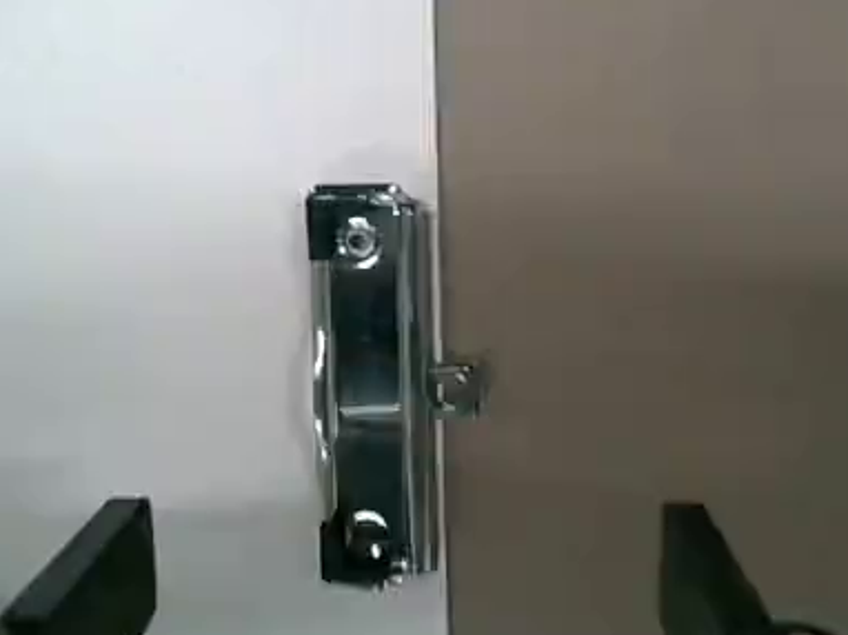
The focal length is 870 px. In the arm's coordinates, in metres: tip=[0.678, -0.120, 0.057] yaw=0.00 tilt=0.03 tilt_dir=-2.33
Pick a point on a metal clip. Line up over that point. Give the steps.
Metal clip: pixel (382, 380)
Where the gripper would land: (431, 418)
Error right in the picture ≈ -0.011 m
Error up in the picture ≈ 0.011 m
Picture right, in the arm's axes = (cos(yaw), sin(yaw)) = (cos(0.00), sin(0.00)) = (1.000, 0.000)
Picture up, in the arm's axes = (-sin(yaw), cos(yaw)) = (0.000, 1.000)
Move = error right × picture right + error up × picture up = -0.011 × (1.000, 0.000) + 0.011 × (0.000, 1.000) = (-0.011, 0.011) m
Goal = tip + move = (0.678, -0.120) + (-0.011, 0.011) = (0.667, -0.109) m
Distance to move = √((-0.011)² + 0.011²) = 0.016 m
Lined up to begin with (within 0.02 m)? 0.016 < 0.02, so yes
